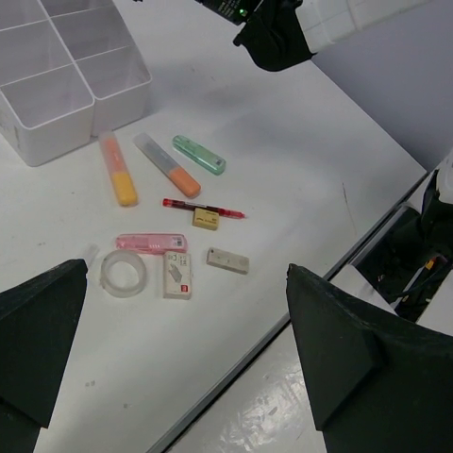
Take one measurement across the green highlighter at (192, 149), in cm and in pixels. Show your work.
Actual span ~ 8.6 cm
Edge pixels: (174, 137), (224, 169)
Span in pixels = sqrt((224 - 174)**2 + (169 - 137)**2) = 59 px
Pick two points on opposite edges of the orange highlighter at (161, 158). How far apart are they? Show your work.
Actual span ~ 12.3 cm
Edge pixels: (137, 134), (197, 195)
Span in pixels = sqrt((197 - 137)**2 + (195 - 134)**2) = 86 px
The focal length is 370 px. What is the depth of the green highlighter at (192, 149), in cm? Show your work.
Distance = focal length * actual span / span in pixels = 370 * 8.6 / 59 = 53.9 cm
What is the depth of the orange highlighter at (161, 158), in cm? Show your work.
Distance = focal length * actual span / span in pixels = 370 * 12.3 / 86 = 52.9 cm
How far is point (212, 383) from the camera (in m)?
0.40
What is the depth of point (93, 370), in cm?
36.7
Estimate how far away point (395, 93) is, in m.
0.73
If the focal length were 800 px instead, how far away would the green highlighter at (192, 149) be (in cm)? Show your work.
Distance = focal length * actual span / span in pixels = 800 * 8.6 / 59 = 116.6 cm
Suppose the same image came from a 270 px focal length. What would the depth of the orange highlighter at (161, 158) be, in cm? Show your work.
Distance = focal length * actual span / span in pixels = 270 * 12.3 / 86 = 38.6 cm
